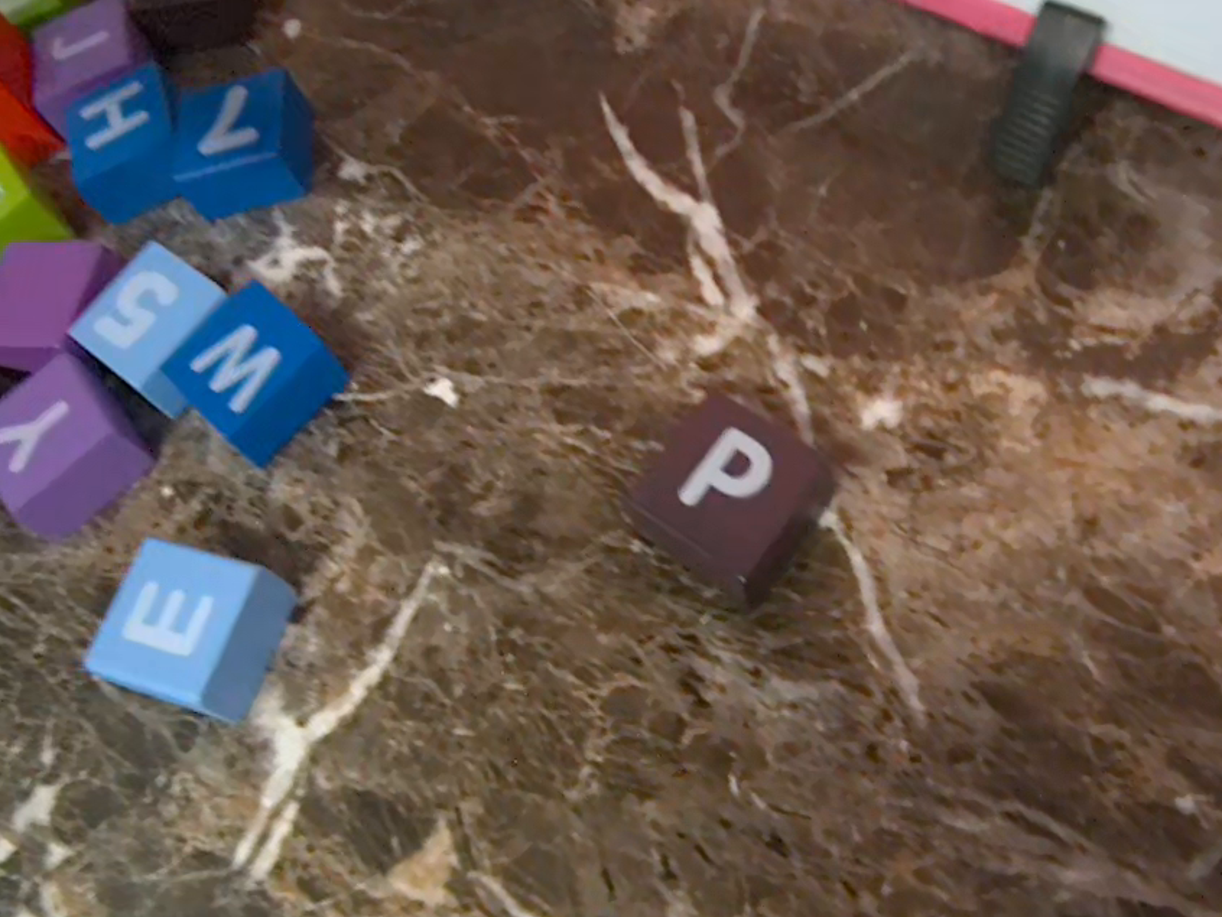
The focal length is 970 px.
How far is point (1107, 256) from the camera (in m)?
0.21
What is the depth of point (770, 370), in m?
0.21
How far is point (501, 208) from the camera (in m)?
0.24
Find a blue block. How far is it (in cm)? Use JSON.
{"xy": [197, 623], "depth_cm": 20.0}
